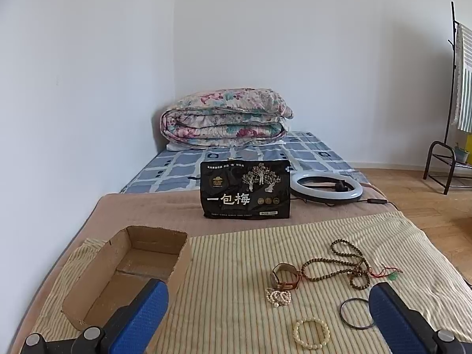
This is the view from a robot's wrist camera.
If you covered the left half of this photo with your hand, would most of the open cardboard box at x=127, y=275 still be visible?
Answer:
No.
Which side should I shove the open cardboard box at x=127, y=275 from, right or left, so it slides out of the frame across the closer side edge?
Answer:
Right.
